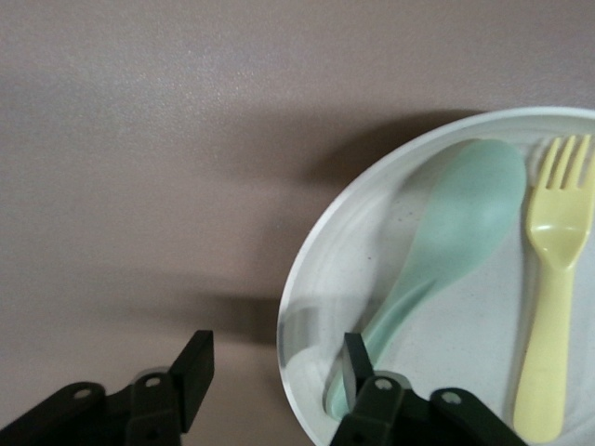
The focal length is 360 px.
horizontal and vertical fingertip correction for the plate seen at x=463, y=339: Right: 9.5 cm / up: 0.2 cm
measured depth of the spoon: 15.3 cm
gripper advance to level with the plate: 2.1 cm
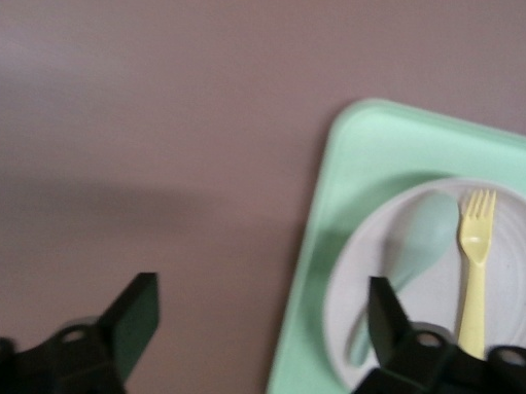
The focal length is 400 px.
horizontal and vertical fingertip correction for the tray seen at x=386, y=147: Right: 8.5 cm / up: 5.3 cm
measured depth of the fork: 30.5 cm
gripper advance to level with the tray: 14.5 cm
